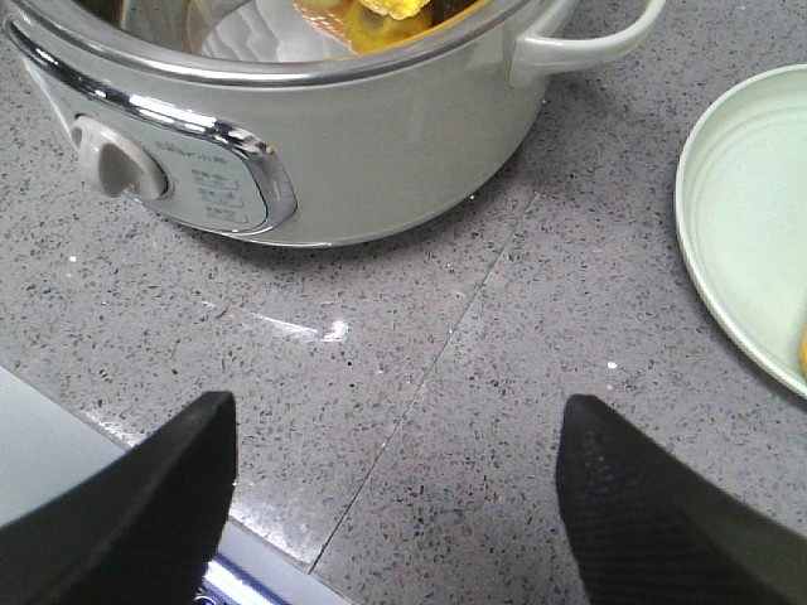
### Tell me if the white plate is further right than the fingers. Answer yes or no.
Yes.

### I want to know how far the white plate is from the camera.
13.3in.

